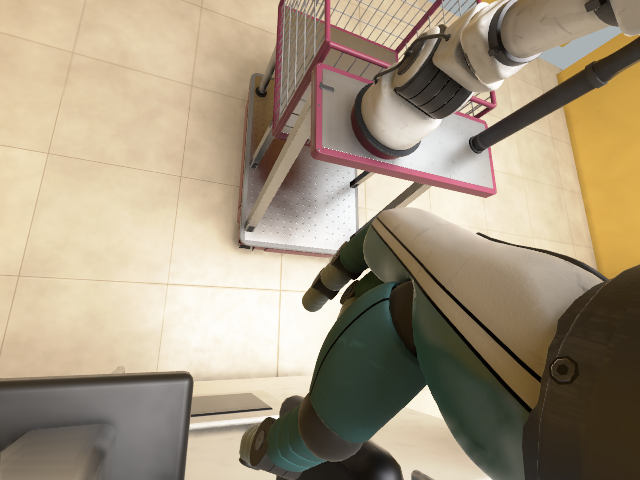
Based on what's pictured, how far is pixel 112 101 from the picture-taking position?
135.2cm

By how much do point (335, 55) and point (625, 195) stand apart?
2500 mm

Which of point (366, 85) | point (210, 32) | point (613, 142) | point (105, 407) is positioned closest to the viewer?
point (105, 407)

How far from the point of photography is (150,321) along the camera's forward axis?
4.026ft

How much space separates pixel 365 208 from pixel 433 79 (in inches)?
47.79

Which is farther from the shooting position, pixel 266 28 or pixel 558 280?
pixel 266 28

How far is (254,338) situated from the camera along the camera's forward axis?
1.367 m

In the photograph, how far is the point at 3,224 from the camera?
1.115m

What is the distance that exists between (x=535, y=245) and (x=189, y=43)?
2.403m

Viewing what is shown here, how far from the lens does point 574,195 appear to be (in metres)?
2.641

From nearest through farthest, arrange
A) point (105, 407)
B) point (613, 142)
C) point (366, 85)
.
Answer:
point (105, 407), point (366, 85), point (613, 142)

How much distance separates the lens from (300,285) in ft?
4.935

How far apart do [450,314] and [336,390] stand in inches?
1.65

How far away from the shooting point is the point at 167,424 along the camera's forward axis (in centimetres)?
26.5

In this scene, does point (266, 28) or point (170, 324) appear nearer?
point (170, 324)

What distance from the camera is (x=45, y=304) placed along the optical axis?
3.649 ft

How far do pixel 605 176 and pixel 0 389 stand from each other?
3392 mm

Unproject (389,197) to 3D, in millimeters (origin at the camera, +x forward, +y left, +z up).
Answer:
(1843, -383, 234)

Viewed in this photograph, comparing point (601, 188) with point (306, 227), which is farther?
point (601, 188)

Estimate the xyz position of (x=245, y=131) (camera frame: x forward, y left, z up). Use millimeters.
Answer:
(1444, 322, 469)

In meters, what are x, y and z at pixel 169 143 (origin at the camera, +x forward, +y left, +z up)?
(1.409, 0.635, 0.407)

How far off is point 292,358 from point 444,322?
1.435 meters

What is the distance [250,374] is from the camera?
1328mm
